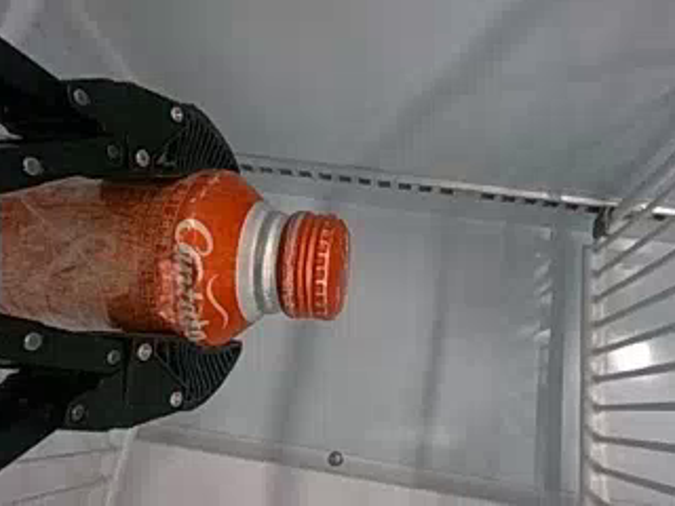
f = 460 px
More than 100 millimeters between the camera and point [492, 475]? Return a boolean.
true
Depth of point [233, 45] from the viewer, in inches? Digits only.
8.7
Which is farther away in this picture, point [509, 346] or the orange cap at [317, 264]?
point [509, 346]
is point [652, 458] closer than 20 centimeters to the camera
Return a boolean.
false
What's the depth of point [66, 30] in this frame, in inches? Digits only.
8.2
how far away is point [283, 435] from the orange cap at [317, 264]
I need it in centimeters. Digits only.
18.9
